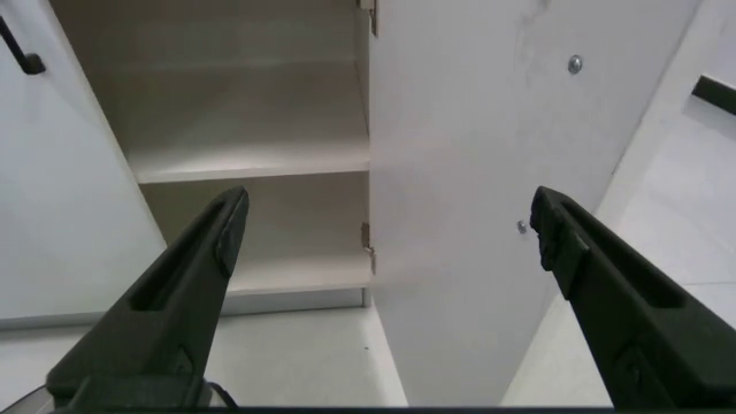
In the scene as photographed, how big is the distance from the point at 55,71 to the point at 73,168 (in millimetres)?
147

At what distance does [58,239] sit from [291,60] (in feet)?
1.985

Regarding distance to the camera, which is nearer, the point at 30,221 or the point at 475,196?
the point at 475,196

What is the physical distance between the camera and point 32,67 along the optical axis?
44.1cm

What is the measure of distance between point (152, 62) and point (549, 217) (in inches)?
40.12

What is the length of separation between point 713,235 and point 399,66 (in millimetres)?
1106

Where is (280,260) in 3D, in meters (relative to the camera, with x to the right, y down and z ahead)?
(-0.176, 0.112, 0.791)

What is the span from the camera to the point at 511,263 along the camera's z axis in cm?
23.5

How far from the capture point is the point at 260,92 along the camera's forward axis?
0.792 metres

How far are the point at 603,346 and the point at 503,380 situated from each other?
0.209 metres

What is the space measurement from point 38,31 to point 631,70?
573mm

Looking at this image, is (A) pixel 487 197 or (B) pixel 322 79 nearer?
(A) pixel 487 197

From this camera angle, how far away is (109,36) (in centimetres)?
84.9

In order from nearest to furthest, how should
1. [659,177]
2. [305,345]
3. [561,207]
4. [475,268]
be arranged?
[561,207] → [475,268] → [305,345] → [659,177]

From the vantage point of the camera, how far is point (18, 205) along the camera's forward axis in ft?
1.902

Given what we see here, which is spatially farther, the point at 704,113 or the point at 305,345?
the point at 704,113

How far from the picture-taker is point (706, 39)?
115mm

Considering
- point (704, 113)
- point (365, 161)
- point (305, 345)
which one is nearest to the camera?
point (365, 161)

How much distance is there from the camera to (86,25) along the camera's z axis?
834mm

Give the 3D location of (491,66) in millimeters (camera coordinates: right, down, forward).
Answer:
(76, -83, 220)

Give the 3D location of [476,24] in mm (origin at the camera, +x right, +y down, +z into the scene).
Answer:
(69, -112, 228)

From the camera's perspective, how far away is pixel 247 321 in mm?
841

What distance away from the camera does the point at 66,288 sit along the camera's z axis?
708mm
